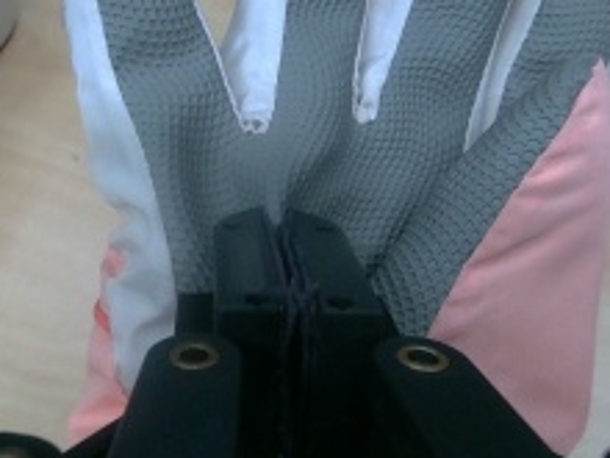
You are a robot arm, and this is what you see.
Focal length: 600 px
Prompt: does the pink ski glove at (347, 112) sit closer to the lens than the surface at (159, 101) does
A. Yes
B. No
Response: B

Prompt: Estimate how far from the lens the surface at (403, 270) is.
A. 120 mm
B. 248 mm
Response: A

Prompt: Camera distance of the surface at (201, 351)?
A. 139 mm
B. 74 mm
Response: B

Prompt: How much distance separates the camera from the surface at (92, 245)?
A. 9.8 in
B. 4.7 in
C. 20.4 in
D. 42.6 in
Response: A

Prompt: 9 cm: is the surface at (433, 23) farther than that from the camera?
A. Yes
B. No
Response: A

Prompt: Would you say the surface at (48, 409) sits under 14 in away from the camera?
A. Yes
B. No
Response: A

